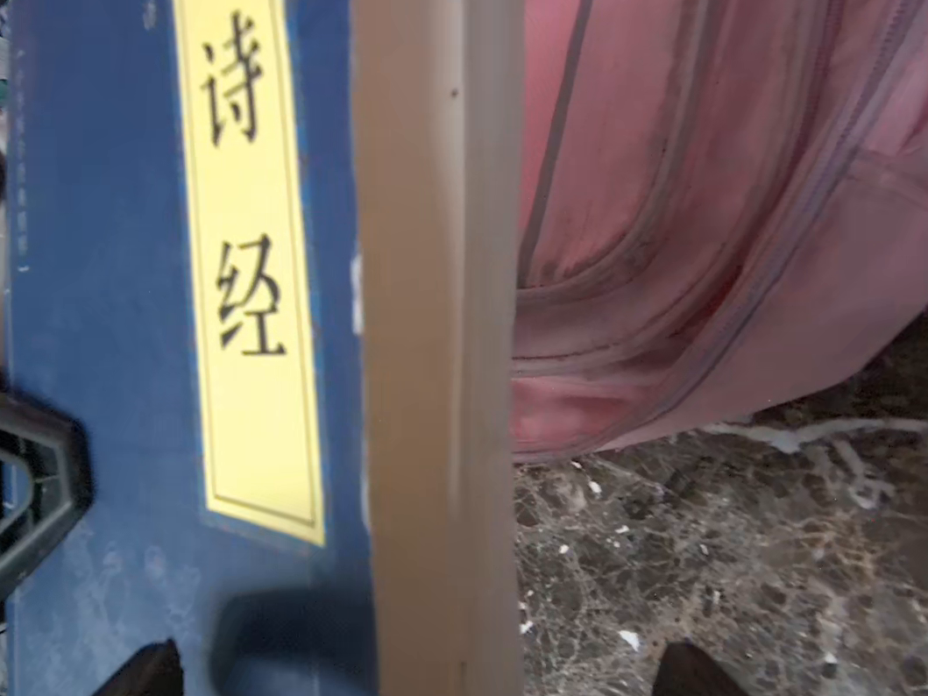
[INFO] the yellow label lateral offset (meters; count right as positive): -0.020
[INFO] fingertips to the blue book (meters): 0.094
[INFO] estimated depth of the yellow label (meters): 0.082
